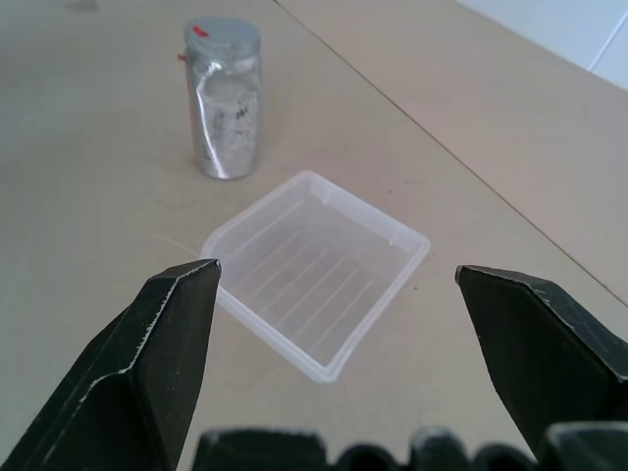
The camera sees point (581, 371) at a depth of six centimetres.
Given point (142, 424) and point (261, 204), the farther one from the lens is point (261, 204).
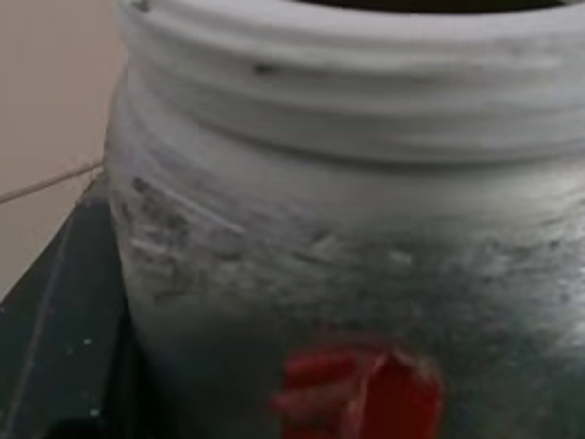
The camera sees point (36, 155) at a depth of twenty-three centimetres.
